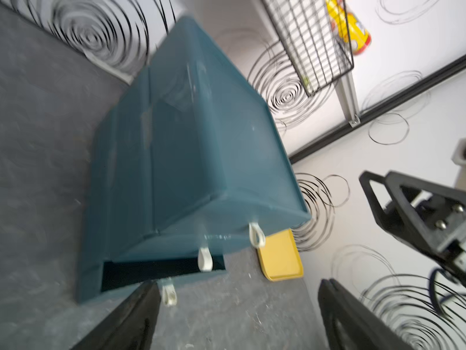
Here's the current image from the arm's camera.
lateral correction for the pale loop handle @ x=257, y=236: Right.
the pale loop handle @ x=257, y=236 forward distance from tips along the gripper's axis: 92 millimetres.
